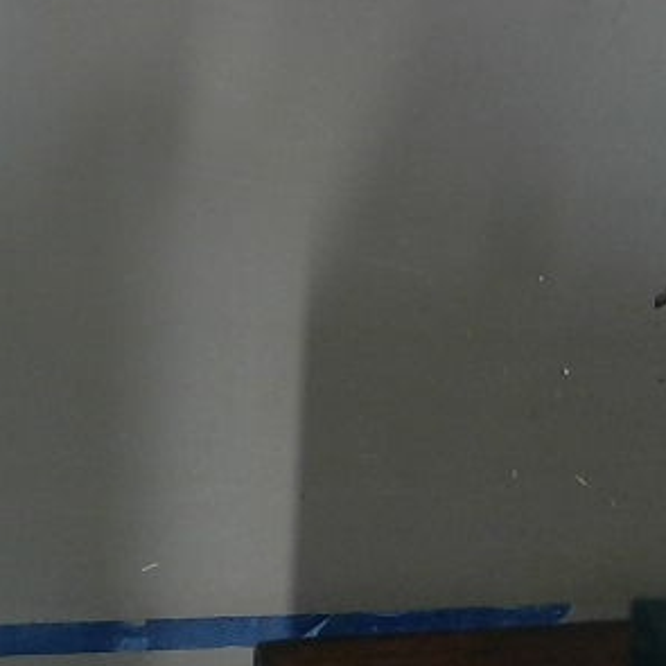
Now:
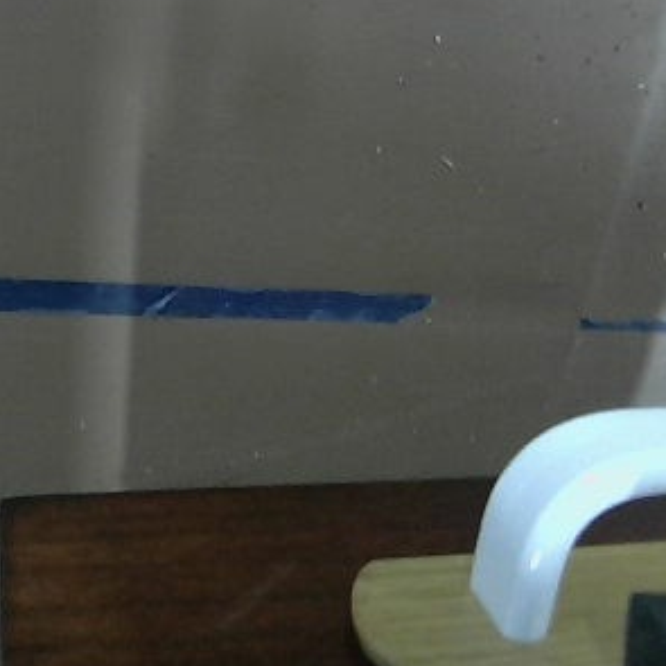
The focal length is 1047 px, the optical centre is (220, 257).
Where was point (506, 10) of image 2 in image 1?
[628, 341]
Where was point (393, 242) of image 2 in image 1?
[532, 558]
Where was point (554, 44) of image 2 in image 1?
out of view
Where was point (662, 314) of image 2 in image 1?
out of view
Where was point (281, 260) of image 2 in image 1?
[425, 583]
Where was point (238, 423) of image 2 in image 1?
out of view
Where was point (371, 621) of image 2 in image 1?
out of view
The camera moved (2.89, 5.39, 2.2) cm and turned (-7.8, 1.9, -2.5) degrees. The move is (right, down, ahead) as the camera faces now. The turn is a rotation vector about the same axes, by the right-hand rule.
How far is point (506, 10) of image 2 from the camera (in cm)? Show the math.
Match in image 1: (628, 341)
Lens distortion: small
Corrected for the turn = (628, 341) rotated by (7.8, -1.9, 2.5) degrees = (587, 215)
Shift in y = 215 - 10 = 205 px
Pixels from centre = 215 - 257 = -42 px
Depth = (focal length * move down - pixels from centre * move ahead) / shift = (1047 * 5.39 - (-42) * 2.2) / 205 = (5643.33 - (-92.4)) / 205 = 5735.73 / 205 = 28.0 cm
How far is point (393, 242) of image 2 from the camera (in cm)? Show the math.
Match in image 1: (532, 558)
Lens distortion: small
Corrected for the turn = (532, 558) rotated by (7.8, -1.9, 2.5) degrees = (476, 419)
Shift in y = 419 - 242 = 177 px
Pixels from centre = 419 - 257 = 162 px
Depth = (focal length * move down - pixels from centre * move ahead) / shift = (1047 * 5.39 - 162 * 2.2) / 177 = (5643.33 - 356.4) / 177 = 5286.93 / 177 = 29.9 cm
